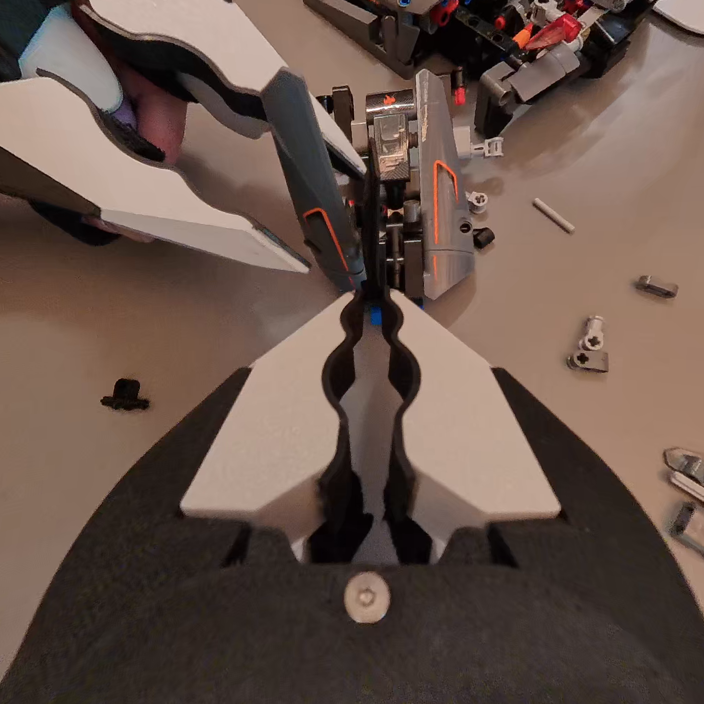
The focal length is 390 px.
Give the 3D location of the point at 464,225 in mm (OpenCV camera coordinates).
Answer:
(53, -60, 174)

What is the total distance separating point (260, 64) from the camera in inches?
4.73

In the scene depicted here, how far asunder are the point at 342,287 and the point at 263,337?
5.4cm

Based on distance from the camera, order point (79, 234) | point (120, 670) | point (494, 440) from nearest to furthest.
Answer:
point (120, 670), point (494, 440), point (79, 234)

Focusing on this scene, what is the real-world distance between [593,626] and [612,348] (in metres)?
0.15

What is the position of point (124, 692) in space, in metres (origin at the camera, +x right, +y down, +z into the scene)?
(-0.024, 0.036, 0.045)

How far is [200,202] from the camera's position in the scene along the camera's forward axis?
0.402 ft

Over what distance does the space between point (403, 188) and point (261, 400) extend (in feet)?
0.43

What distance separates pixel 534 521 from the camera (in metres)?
0.06

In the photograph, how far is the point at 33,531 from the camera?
19.9 centimetres

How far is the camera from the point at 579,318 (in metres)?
0.17

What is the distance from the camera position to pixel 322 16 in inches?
9.26

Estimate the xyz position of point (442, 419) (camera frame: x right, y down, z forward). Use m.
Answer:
(0.019, 0.013, 0.081)

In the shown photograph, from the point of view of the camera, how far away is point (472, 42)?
18.8 centimetres

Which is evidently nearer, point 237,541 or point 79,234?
point 237,541

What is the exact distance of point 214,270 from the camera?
8.35 inches

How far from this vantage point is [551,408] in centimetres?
16.6

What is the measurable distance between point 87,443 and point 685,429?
274mm

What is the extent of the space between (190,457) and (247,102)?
0.12 m

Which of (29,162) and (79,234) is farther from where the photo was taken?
(79,234)

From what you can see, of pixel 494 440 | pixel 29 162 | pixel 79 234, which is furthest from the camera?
pixel 79 234

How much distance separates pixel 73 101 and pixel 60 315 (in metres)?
0.15

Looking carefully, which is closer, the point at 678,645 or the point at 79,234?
the point at 678,645
